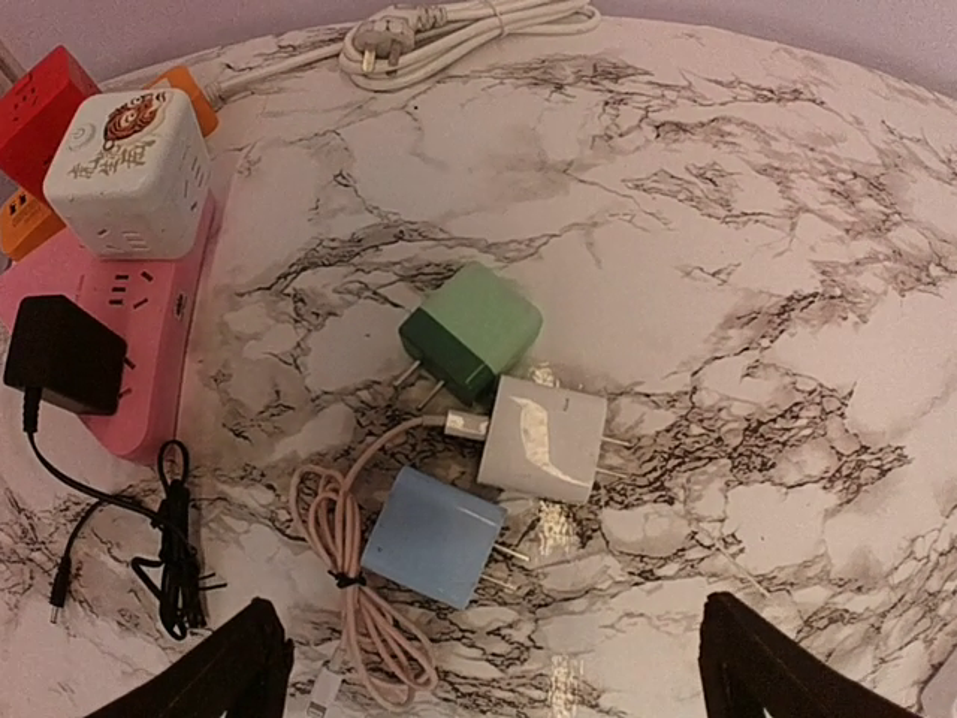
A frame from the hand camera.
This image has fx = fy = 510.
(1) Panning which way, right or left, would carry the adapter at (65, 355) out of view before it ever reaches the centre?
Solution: right
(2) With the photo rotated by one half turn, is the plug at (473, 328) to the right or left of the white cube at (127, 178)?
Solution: left
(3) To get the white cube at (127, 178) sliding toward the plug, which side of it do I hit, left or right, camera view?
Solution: left
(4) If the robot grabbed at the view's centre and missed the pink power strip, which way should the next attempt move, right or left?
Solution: left
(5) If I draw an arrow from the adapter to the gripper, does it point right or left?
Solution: right
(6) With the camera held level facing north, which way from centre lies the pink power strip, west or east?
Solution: west
